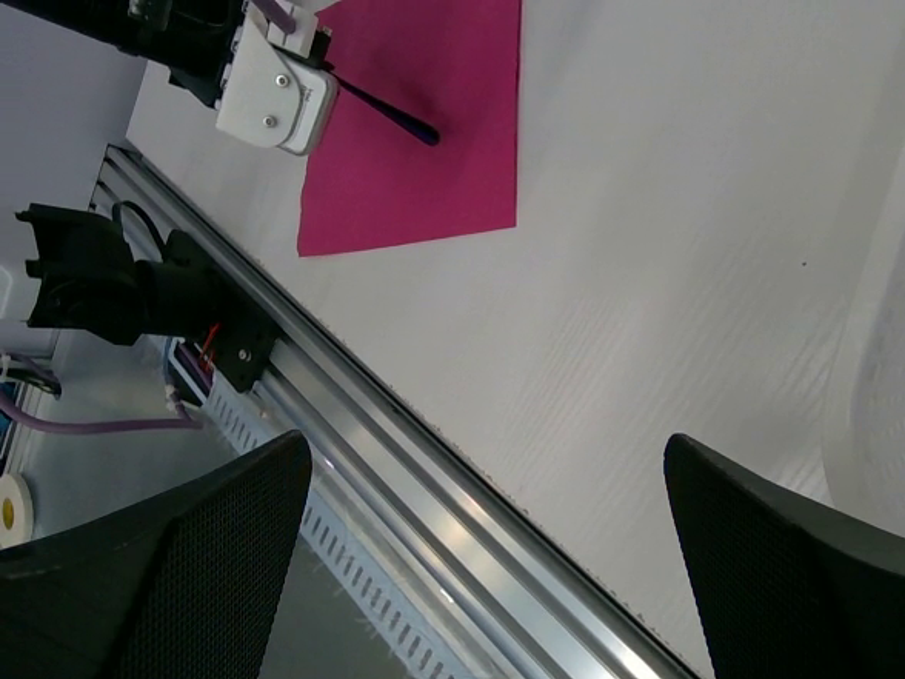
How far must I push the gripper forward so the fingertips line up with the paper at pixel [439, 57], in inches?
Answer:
about 13.3in
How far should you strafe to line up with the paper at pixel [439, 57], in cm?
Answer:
left 3.6cm
